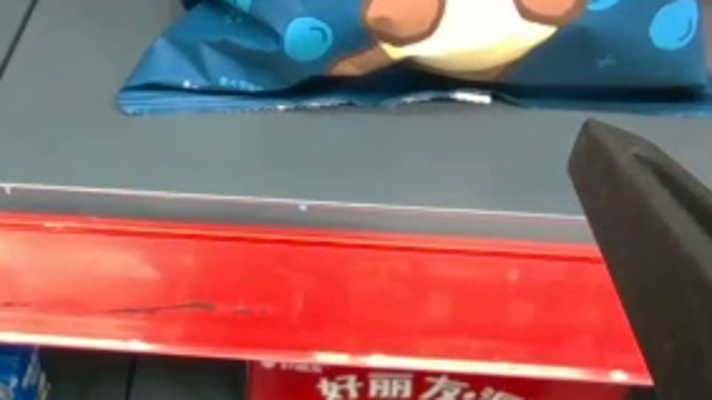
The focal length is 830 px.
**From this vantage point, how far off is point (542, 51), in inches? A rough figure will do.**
11in

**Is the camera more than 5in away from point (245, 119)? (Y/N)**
Y

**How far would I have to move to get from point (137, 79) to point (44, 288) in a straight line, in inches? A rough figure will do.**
3in

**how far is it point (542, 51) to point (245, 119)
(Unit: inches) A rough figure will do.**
4in

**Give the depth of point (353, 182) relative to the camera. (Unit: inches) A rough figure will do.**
10in

